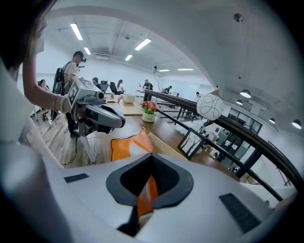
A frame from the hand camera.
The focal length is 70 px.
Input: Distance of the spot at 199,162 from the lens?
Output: 342 mm
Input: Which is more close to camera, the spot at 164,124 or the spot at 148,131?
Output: the spot at 148,131
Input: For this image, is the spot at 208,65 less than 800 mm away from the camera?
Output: no
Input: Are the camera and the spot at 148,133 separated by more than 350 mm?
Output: yes
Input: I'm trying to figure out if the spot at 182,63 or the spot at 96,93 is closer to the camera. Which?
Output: the spot at 96,93
